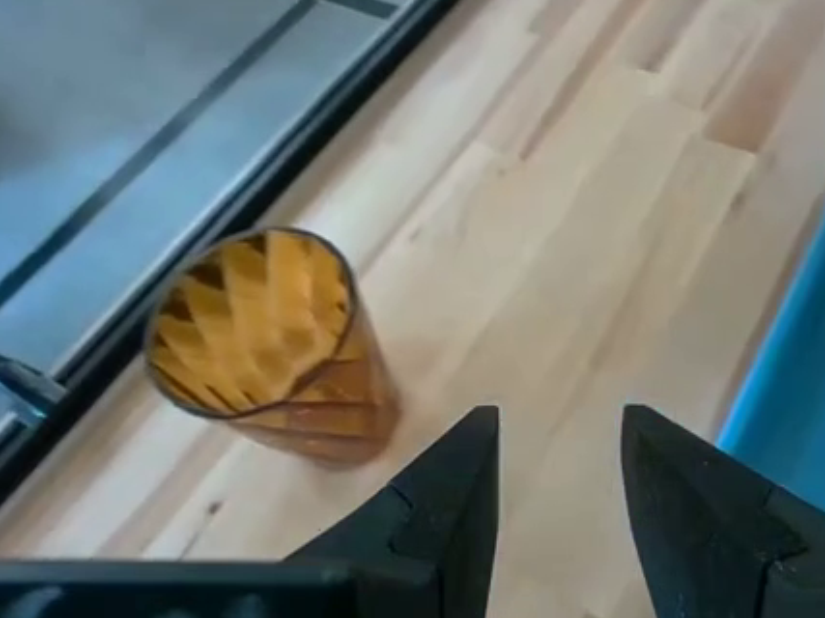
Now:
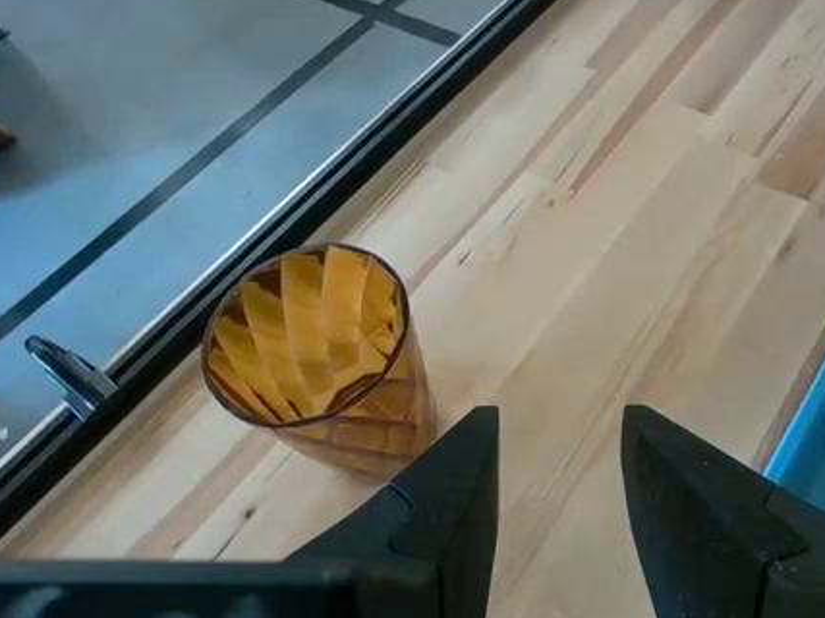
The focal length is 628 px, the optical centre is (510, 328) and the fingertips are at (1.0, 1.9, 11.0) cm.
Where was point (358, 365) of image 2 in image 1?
[315, 351]
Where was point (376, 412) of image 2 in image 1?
[334, 396]
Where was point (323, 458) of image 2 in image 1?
[284, 447]
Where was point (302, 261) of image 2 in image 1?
[239, 250]
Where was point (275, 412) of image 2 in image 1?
[229, 404]
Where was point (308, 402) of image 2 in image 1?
[265, 392]
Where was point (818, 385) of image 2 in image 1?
[775, 333]
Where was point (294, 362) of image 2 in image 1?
[246, 352]
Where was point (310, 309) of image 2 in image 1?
[254, 299]
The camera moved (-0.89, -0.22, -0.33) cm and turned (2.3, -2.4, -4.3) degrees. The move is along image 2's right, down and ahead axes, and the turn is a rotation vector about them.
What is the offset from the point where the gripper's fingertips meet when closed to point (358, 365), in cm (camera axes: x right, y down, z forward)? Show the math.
In image 1: (315, 351)
Lens distortion: small
Corrected for the turn = (315, 351) rotated by (-2.3, 2.4, 4.3) degrees = (341, 362)
Disparity in x = 341 - 358 = -17 px
Pixels from centre = 341 - 510 = -169 px
Depth = (focal length · move right - pixels from centre · move ahead) / disparity = (628 · (-0.89) - (-169) · (-0.33)) / (-17) = (-558.92 - 55.77) / (-17) = -614.69 / (-17) = 36.2 cm
Right of the camera = (x - centre x) · depth / focal length = (358 - 510) · 36.2 / 628 = -8.8 cm
Down from the camera = (y - centre y) · depth / focal length = (365 - 328) · 36.2 / 628 = 2.1 cm
From the fingertips = (right, down, depth) - fingertips = (-8.8, 2.1, 36.2) - (1.0, 1.9, 11.0) = (-9.8, 0.2, 25.2) cm
Between the fingers? no
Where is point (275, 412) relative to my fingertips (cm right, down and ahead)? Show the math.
In image 1: (229, 404)
Lens distortion: small
Corrected for the turn = (229, 404) rotated by (-2.3, 2.4, 4.3) degrees = (253, 408)
Disparity in x = 253 - 275 = -22 px
Pixels from centre = 253 - 510 = -257 px
Depth = (focal length · move right - pixels from centre · move ahead) / disparity = (628 · (-0.89) - (-257) · (-0.33)) / (-22) = (-558.92 - 84.81) / (-22) = -643.73 / (-22) = 29.3 cm
Right of the camera = (x - centre x) · depth / focal length = (275 - 510) · 29.3 / 628 = -11.0 cm
Down from the camera = (y - centre y) · depth / focal length = (412 - 328) · 29.3 / 628 = 3.9 cm
From the fingertips = (right, down, depth) - fingertips = (-11.0, 3.9, 29.3) - (1.0, 1.9, 11.0) = (-12.0, 2.0, 18.3) cm
Between the fingers? no
